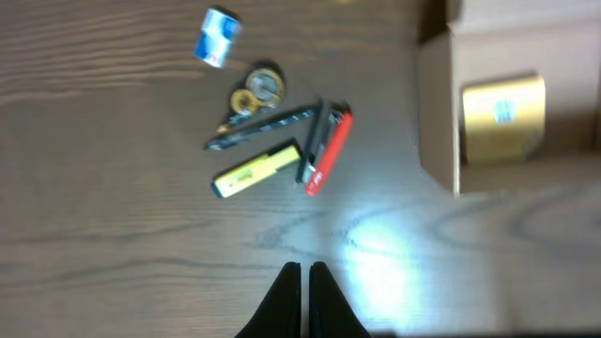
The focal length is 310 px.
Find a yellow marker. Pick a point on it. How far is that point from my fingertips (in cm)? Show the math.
Where the fingertips would meet: pixel (299, 277), depth ~ 9.5 cm
Yellow marker: pixel (261, 167), depth ~ 36.0 cm
Forward = object depth - fingertip depth = 36.0 - 9.5 = 26.5 cm
Right of the fingertips ~ -4.7 cm
Down from the fingertips ~ -3.6 cm
Distance = sqrt(forward**2 + right**2 + down**2) = sqrt(26.5**2 + (-4.7)**2 + (-3.6)**2) = 27.2 cm
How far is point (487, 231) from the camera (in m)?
0.371
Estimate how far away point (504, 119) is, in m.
0.323
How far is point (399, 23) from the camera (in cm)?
32.0
